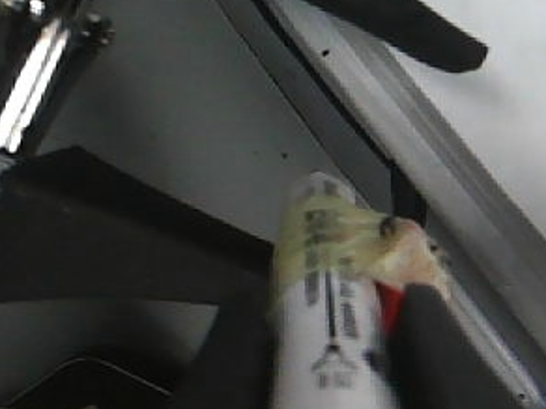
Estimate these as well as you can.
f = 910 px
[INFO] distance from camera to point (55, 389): 104.2 centimetres
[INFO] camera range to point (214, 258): 18.4 centimetres
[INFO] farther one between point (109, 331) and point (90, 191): point (109, 331)
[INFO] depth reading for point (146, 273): 18.0 centimetres
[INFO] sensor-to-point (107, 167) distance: 17.7 centimetres
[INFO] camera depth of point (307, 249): 12.6 centimetres
